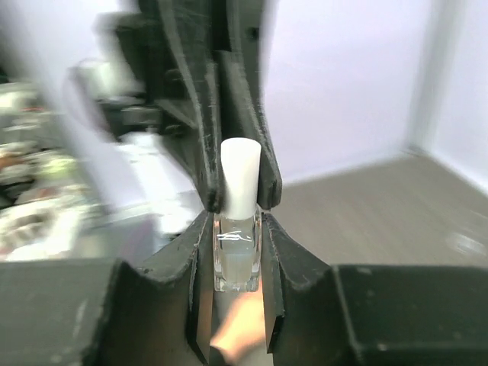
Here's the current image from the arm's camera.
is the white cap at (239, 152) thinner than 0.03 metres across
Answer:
Yes
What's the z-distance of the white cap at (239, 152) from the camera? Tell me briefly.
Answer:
About 0.112 metres.
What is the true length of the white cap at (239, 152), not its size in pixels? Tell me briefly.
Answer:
Somewhere around 0.032 metres.
